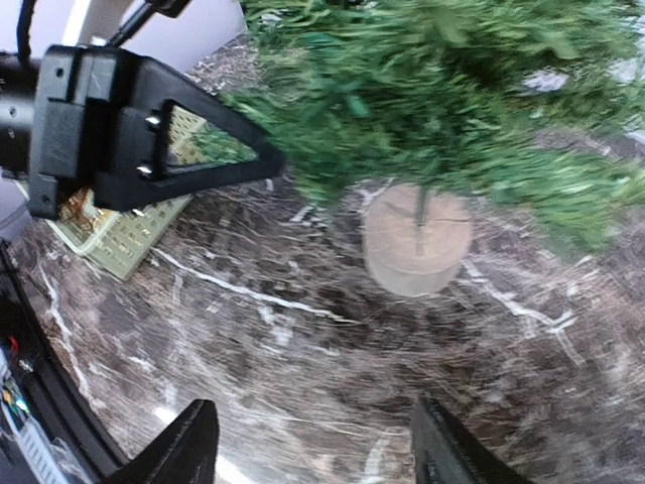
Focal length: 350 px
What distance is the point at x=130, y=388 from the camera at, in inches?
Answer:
Approx. 11.5 in
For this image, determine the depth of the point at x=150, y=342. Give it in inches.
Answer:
Approx. 12.5 in
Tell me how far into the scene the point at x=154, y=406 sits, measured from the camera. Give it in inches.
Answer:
Approx. 11.1 in
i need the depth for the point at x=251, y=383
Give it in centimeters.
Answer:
Approx. 28.4 cm
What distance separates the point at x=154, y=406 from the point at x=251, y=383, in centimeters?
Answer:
Approx. 10.3 cm
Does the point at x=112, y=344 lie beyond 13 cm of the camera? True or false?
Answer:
True
